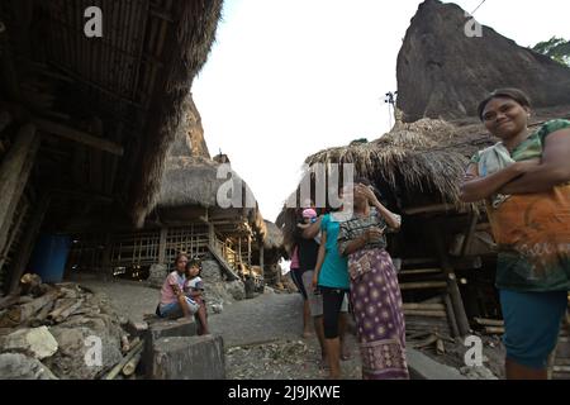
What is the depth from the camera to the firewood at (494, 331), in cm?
559.0
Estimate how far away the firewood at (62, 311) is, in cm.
408.2
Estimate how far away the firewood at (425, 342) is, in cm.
471.1
